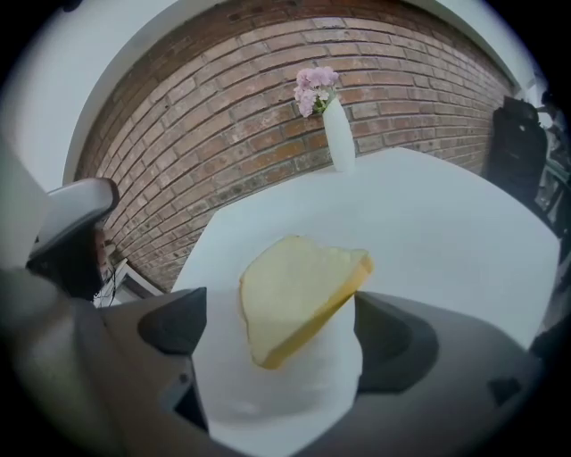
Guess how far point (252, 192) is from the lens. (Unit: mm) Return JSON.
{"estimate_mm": 493}
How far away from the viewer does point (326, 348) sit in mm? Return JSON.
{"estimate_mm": 100}
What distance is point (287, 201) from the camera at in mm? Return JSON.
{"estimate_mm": 358}
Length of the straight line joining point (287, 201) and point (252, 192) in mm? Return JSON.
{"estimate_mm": 197}
